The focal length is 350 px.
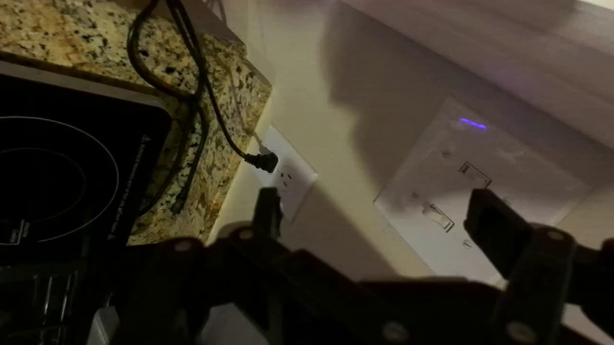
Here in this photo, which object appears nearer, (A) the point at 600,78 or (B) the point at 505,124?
(A) the point at 600,78

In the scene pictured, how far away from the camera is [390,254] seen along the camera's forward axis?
0.339 meters

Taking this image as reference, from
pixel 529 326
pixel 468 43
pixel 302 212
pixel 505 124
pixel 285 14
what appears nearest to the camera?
pixel 529 326

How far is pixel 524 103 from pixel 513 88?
0.043 ft

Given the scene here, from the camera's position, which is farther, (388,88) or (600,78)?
(388,88)

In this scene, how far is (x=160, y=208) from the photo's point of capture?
2.182 feet

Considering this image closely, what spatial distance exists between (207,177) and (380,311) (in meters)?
0.564

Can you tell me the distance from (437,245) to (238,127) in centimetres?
34.4

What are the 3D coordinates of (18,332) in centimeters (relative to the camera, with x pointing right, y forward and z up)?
(-53.3, 64.6, -29.2)

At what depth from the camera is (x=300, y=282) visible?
8.6 centimetres

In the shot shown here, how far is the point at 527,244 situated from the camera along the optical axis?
0.109m

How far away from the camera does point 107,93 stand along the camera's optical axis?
1.432ft

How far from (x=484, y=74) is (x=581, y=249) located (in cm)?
19.7

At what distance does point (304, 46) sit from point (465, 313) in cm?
41.9

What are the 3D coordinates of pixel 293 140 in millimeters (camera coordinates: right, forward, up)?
(-21, 462, 44)

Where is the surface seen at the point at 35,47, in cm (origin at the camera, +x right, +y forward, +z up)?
(-32.3, 41.5, 14.9)

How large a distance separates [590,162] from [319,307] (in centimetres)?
23.5

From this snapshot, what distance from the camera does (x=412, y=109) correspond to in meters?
0.326

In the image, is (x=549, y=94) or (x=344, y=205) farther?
(x=344, y=205)

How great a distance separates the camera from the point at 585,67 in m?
0.229

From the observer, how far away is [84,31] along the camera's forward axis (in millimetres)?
430

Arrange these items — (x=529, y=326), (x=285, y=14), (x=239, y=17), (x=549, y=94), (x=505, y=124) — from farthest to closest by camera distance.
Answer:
(x=239, y=17) → (x=285, y=14) → (x=505, y=124) → (x=549, y=94) → (x=529, y=326)

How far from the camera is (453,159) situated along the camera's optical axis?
29.4 centimetres
